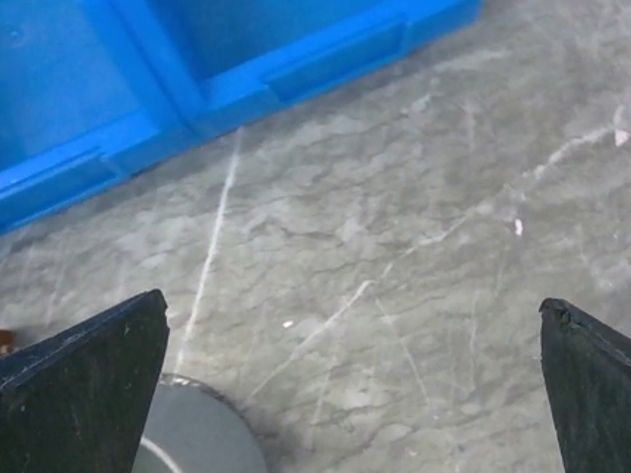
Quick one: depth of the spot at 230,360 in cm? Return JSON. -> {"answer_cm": 33.0}
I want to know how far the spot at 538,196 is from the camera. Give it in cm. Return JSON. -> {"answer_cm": 32.5}
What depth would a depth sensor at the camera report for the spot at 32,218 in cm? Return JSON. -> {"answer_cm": 32.7}
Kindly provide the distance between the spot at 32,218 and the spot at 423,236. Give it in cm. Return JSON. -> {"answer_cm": 19.6}
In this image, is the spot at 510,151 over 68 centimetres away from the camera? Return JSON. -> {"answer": false}
